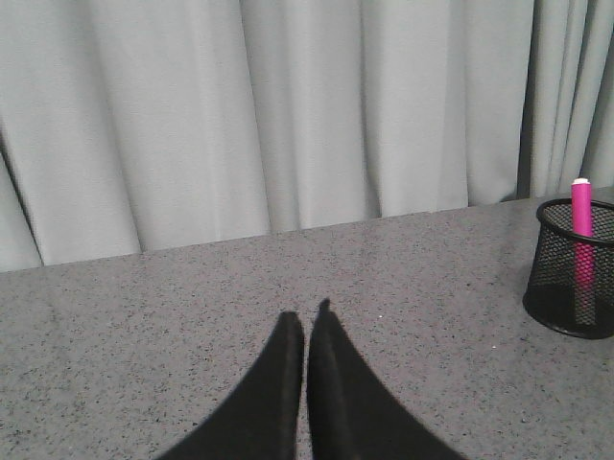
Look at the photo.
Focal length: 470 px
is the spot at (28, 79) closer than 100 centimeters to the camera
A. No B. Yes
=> B
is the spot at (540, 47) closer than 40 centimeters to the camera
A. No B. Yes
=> A
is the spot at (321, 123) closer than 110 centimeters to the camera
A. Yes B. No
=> A
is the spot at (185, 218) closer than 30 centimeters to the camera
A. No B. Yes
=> A
